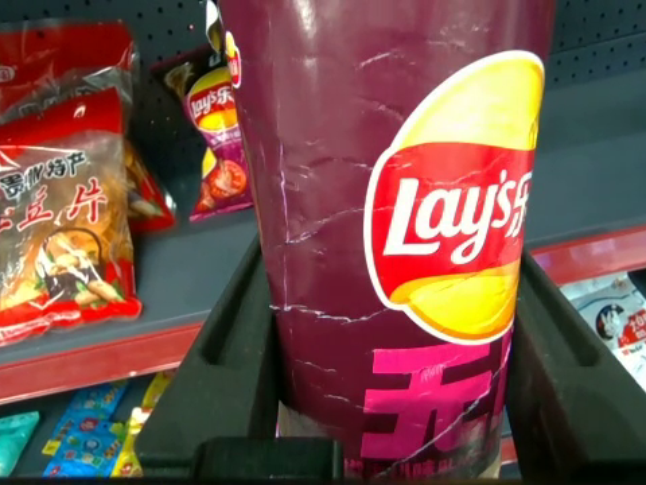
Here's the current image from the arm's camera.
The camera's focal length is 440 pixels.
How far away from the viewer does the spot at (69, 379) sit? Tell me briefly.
426 mm or so.
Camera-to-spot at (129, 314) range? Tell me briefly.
Its depth is about 427 mm.
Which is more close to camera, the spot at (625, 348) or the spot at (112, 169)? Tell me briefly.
The spot at (112, 169) is the nearer one.
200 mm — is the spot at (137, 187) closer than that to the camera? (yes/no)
No
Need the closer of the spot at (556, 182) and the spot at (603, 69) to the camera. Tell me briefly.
The closer one is the spot at (556, 182).
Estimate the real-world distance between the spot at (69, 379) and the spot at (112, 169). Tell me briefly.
approx 218 mm
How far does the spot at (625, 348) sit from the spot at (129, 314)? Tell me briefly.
Roughly 713 mm in a straight line.
